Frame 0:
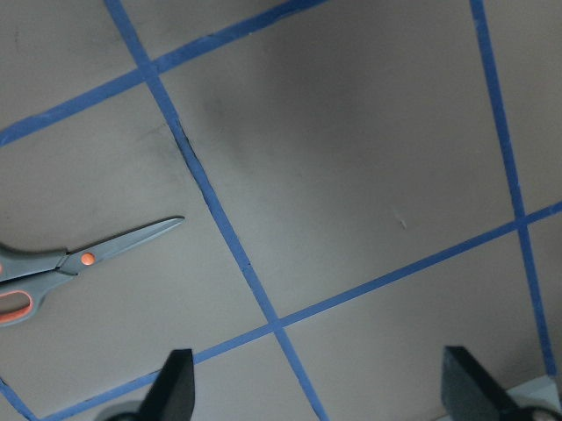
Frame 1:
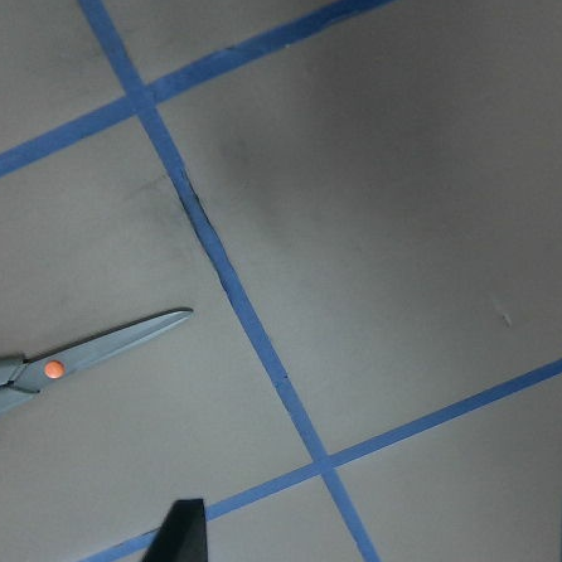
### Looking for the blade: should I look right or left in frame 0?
left

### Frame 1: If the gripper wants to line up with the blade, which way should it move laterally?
left

